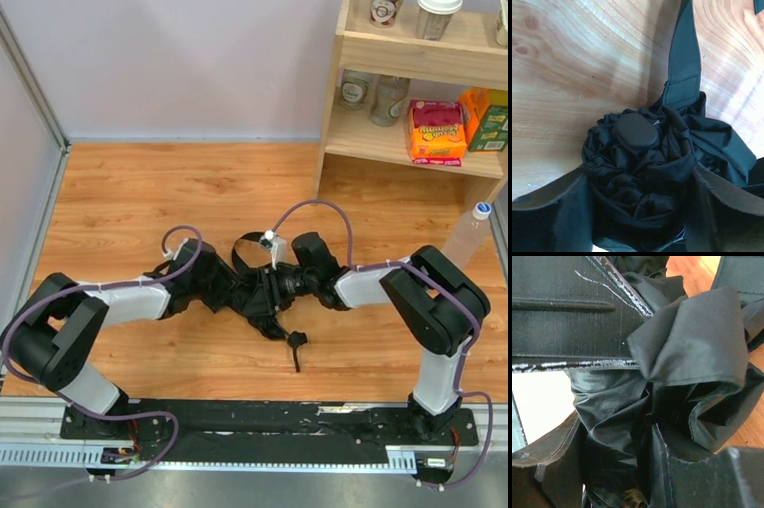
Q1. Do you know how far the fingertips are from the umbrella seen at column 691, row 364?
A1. Approximately 8.4 centimetres.

